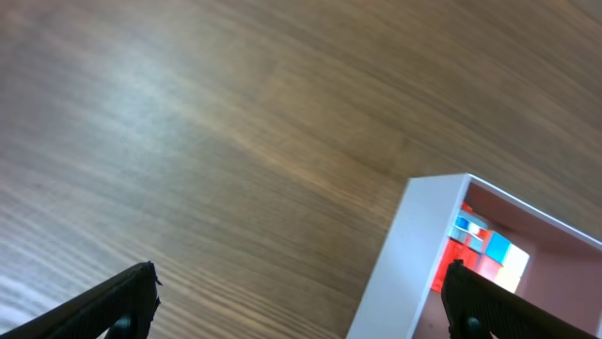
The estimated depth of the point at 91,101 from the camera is 28cm.
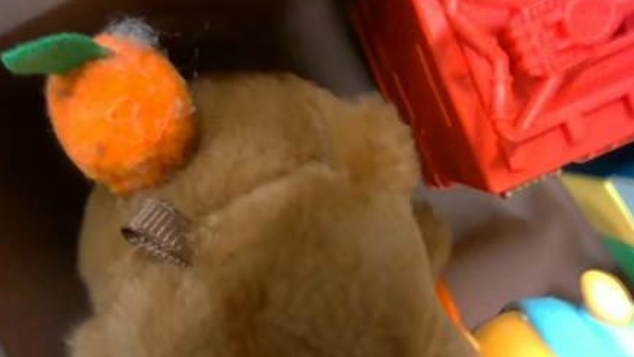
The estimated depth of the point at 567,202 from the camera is 16cm.
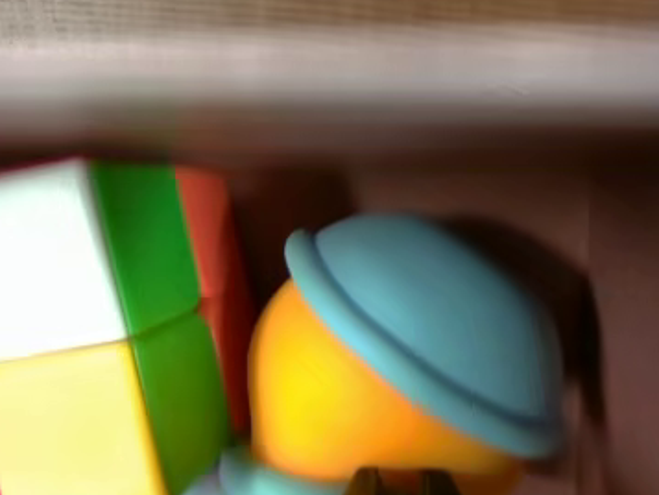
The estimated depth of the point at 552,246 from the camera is 11cm.
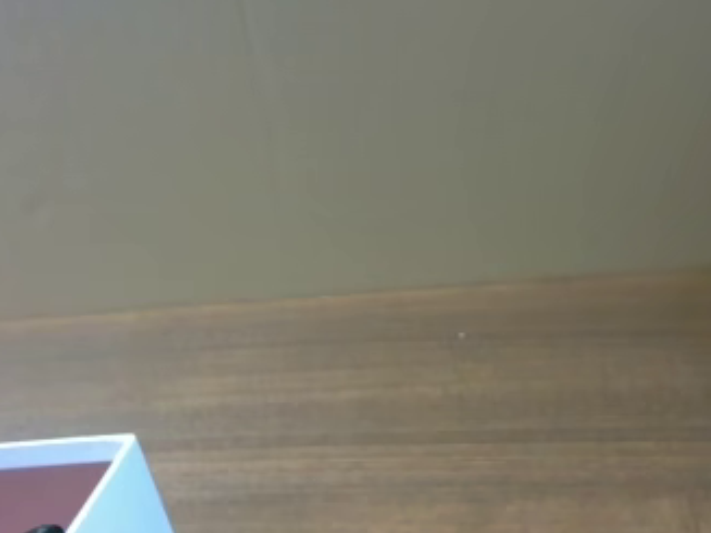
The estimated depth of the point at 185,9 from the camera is 58cm.
